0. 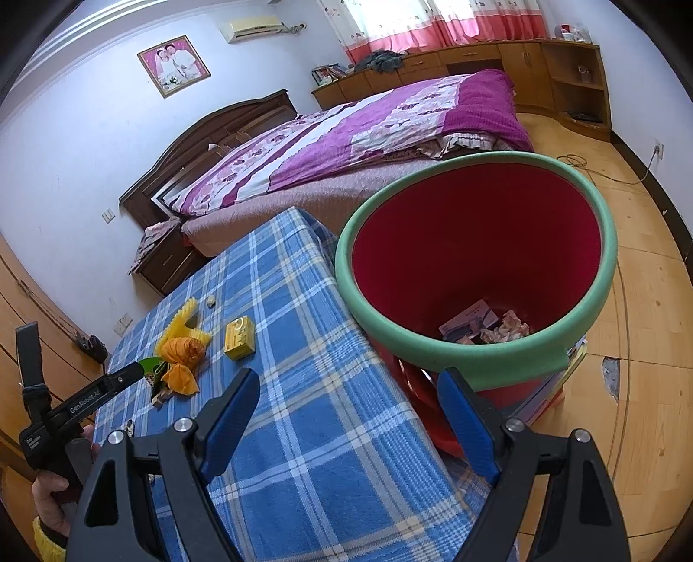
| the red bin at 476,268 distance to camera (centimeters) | 36 |
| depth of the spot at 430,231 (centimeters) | 32 |
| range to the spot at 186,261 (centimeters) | 159 |
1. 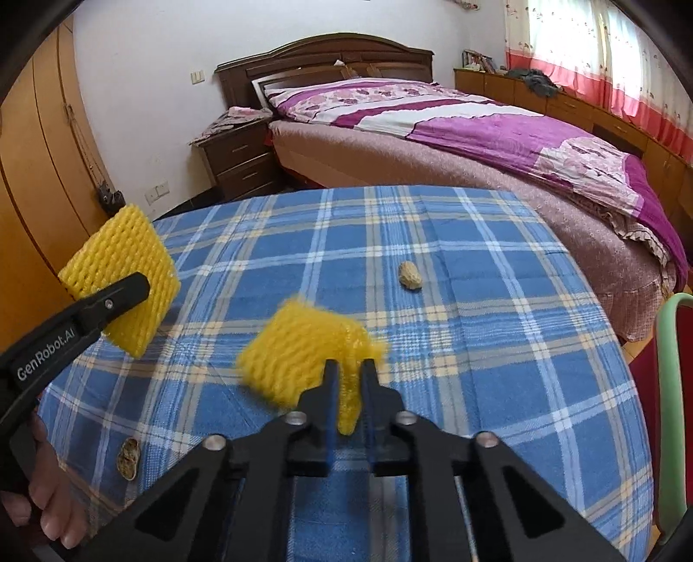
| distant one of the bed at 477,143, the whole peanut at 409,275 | bed |
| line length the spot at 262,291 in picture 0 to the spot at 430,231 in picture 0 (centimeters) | 22 |
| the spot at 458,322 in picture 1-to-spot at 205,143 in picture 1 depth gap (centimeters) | 98 |
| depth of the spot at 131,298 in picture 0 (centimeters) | 154 |
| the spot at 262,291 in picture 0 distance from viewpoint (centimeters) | 31 |
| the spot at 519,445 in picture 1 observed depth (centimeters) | 10 |
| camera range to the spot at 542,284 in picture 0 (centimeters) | 28 |
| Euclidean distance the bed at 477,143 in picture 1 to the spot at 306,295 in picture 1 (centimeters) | 70 |
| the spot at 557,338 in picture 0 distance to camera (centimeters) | 12 |
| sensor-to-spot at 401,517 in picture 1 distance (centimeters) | 9 |
